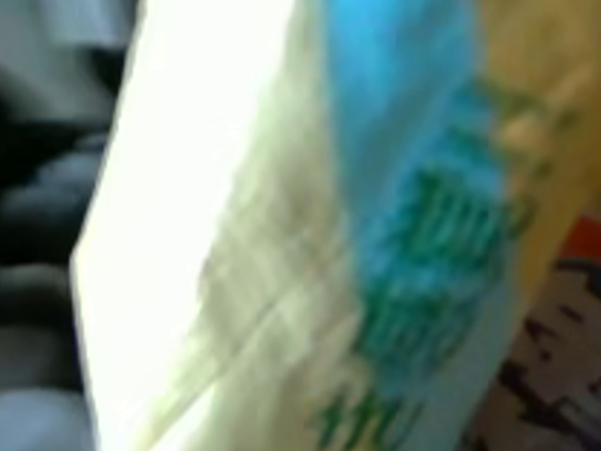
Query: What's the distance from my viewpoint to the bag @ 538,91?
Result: In this image, the depth of the bag @ 538,91 is roughly 6.6 centimetres.
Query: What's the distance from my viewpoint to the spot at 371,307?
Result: In this image, the depth of the spot at 371,307 is roughly 7.0 centimetres.
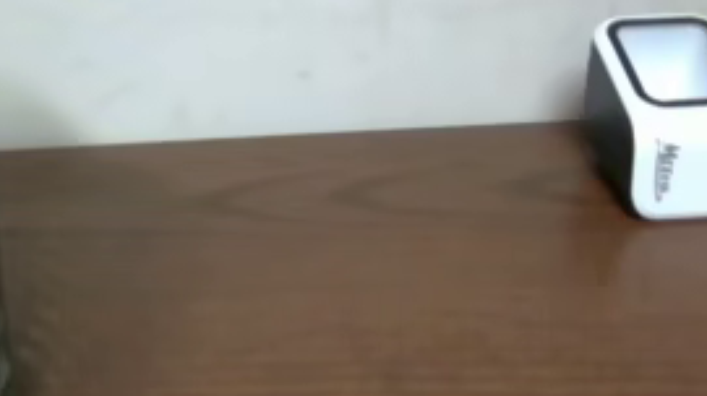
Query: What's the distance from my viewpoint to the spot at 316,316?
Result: In this image, the depth of the spot at 316,316 is roughly 41.5 centimetres.
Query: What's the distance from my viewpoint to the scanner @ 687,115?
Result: In this image, the depth of the scanner @ 687,115 is roughly 47.4 centimetres.
